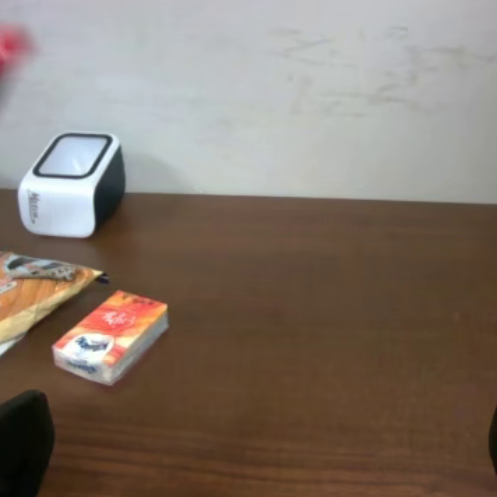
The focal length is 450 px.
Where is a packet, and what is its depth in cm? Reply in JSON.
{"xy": [108, 341], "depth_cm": 32.9}
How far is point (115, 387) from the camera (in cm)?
32.5
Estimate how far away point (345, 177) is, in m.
0.62
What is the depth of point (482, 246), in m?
0.52
